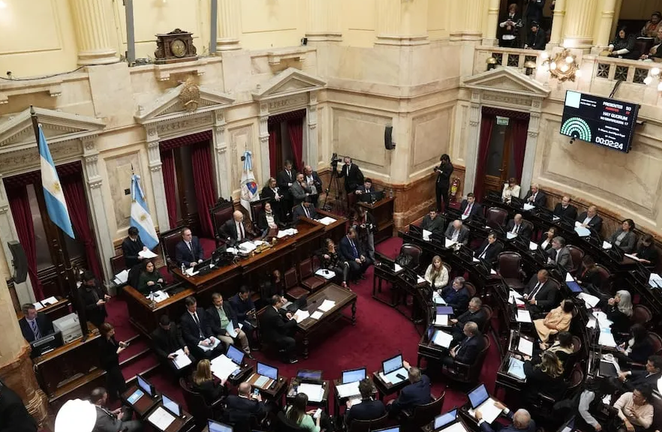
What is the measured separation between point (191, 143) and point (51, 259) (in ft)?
11.9

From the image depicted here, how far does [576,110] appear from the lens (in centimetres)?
1150

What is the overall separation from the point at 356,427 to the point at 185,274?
14.6 ft

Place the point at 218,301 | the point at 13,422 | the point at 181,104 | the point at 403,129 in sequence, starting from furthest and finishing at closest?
the point at 403,129, the point at 181,104, the point at 218,301, the point at 13,422

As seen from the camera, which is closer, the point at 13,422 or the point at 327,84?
the point at 13,422

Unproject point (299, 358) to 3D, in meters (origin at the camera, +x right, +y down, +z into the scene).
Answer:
(-0.54, 2.44, 8.86)

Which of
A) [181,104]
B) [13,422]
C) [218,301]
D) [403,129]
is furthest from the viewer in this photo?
[403,129]

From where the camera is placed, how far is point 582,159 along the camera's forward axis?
39.4 feet

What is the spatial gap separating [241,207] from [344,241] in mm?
3013

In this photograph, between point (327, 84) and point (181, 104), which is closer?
point (181, 104)

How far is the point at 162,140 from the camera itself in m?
10.7

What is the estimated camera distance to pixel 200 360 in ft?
25.0

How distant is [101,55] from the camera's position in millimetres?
9221

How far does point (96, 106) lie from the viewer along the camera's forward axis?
936 cm

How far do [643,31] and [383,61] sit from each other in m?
5.78

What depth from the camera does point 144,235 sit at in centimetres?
1041

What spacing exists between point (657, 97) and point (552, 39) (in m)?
3.13

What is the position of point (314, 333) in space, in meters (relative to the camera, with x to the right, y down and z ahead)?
(-0.30, 2.08, 9.15)

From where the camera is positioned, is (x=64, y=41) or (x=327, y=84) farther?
(x=327, y=84)

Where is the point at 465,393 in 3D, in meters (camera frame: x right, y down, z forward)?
(2.08, 2.74, 8.00)

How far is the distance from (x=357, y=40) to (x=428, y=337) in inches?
314

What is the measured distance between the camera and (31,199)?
9372mm

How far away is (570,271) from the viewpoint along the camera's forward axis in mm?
9960
